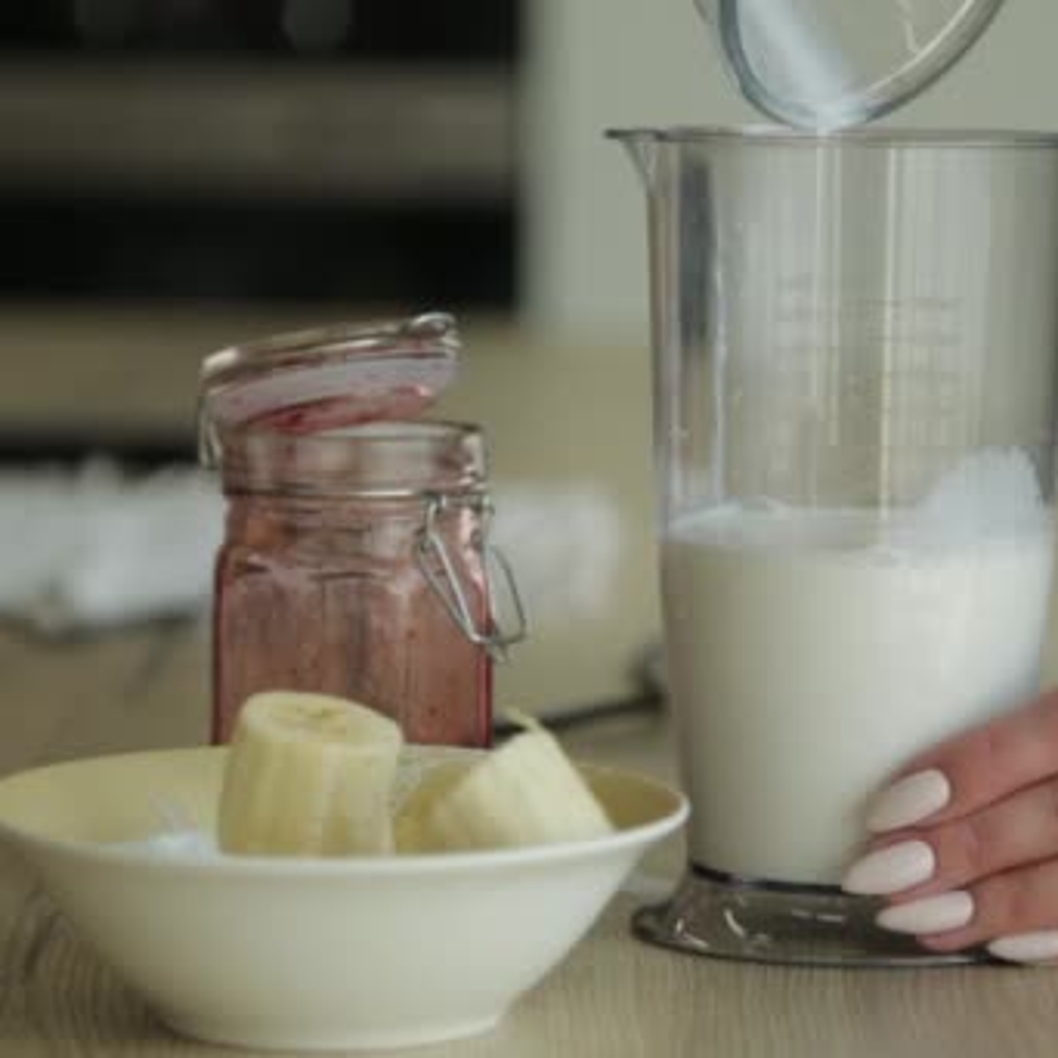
Question: Regardless of distance from the camera, is the jar glass lid at <326, 378> or the blender jug at <842, 487> bigger?
Answer: The blender jug

Question: Quick one: depth of the banana slice at <502, 799>, in cm?
Answer: ~104.8 cm

Question: How broad is the glass jar, in cm?
Answer: ~7.9 cm

Question: How wide should I open the fingers to get around the banana slice at <502, 799>, in cm?
Answer: ~2.9 cm

Question: Let me know whether the blender jug at <842, 487> exceeds 4 cm in width. Return a boolean.
Answer: True

